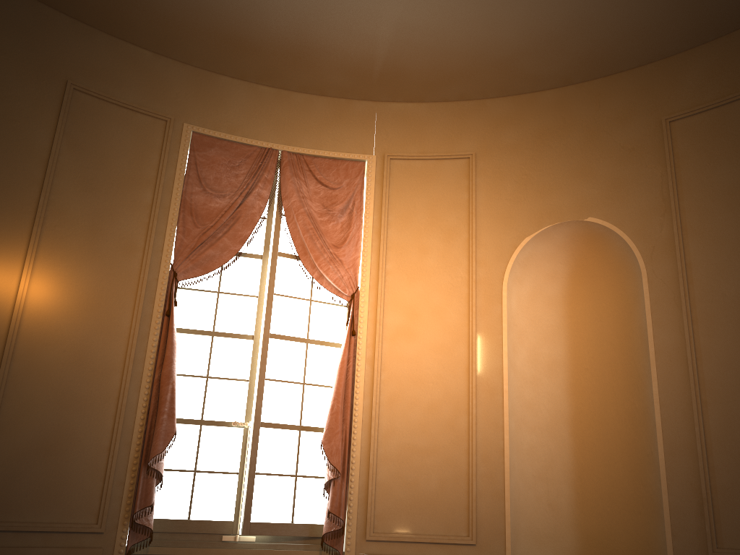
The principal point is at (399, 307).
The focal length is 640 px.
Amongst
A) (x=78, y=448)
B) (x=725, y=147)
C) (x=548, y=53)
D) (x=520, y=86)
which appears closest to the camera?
(x=78, y=448)

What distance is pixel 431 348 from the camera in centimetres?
447

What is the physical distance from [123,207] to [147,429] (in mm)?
1483

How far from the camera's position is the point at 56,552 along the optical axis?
3.55 meters

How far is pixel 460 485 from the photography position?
4156 mm

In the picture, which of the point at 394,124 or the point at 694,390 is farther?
the point at 394,124

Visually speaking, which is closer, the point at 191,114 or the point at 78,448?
the point at 78,448

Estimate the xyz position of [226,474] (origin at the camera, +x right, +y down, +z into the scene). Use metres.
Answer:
(-1.15, 1.12, 4.27)

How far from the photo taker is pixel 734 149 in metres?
4.06

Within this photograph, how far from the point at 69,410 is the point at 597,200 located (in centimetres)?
367

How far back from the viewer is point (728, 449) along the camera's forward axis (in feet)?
11.9

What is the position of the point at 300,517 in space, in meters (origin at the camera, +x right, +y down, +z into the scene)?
(-0.66, 1.40, 4.26)

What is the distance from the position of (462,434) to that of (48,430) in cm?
251

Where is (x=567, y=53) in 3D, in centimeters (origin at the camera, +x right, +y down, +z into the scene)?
(119, -179, 452)

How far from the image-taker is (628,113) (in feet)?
15.0

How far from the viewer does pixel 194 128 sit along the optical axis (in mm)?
4646

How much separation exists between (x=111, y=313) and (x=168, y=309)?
0.34 meters

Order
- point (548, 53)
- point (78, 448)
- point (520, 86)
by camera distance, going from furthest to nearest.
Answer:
point (520, 86), point (548, 53), point (78, 448)

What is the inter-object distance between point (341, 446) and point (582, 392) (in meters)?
1.75

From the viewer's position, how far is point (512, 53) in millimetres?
4542

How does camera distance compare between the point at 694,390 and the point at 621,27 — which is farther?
the point at 621,27

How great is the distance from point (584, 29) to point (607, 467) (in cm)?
295

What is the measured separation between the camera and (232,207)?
452 centimetres
